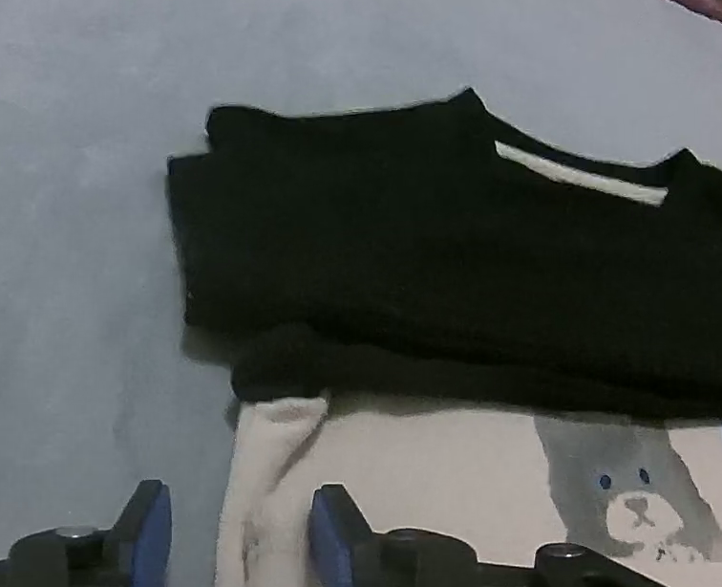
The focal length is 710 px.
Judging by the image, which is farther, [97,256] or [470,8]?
[470,8]

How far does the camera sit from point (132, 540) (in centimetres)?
10.2

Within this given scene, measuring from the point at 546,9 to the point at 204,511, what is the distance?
550mm

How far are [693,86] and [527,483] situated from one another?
51.0 centimetres

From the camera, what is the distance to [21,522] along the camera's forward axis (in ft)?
0.500

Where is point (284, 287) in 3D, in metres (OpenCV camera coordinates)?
(-0.023, -0.002, 0.210)

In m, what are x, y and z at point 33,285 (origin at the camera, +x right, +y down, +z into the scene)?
(-0.100, -0.003, 0.204)

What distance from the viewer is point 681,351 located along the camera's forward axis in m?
0.258

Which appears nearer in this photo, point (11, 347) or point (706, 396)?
point (11, 347)

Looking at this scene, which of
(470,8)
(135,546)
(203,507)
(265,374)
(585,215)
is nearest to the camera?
(135,546)

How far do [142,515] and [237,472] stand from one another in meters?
0.064

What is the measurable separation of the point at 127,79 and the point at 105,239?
11.1 cm

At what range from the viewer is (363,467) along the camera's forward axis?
19.4 centimetres

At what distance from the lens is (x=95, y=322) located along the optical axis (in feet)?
0.662

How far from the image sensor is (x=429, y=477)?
19.9 cm

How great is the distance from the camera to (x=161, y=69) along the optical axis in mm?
315

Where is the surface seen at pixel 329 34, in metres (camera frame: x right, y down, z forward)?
(-0.015, -0.151, 0.398)

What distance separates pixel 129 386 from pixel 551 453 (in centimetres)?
13.2

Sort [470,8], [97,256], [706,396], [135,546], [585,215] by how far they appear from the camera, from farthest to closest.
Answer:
1. [470,8]
2. [585,215]
3. [706,396]
4. [97,256]
5. [135,546]

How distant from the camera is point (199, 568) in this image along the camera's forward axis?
161 millimetres

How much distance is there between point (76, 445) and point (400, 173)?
168 mm

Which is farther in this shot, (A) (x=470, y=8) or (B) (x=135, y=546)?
(A) (x=470, y=8)

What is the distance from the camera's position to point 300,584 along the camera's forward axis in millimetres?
164
